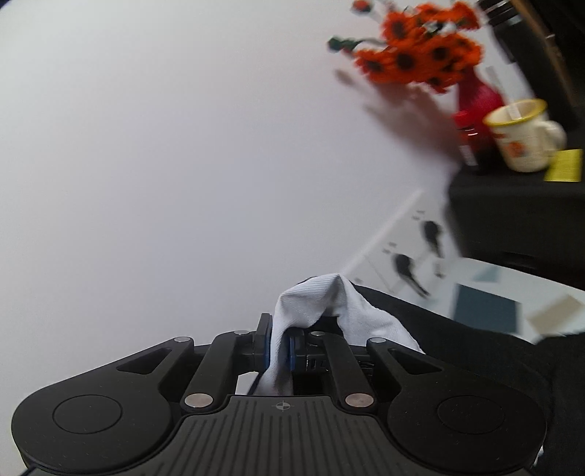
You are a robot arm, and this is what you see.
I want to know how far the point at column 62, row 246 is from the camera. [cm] It's roughly 30.6 cm from the lens.
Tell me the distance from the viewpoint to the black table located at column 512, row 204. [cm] Approximately 26.9 cm.
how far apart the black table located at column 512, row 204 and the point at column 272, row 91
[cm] I'd say 36.9 cm.
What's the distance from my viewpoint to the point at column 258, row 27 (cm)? Roughly 31.0 cm from the viewpoint.
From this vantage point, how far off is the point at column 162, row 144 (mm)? Approximately 317 mm.
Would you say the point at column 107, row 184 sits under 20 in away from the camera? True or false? true
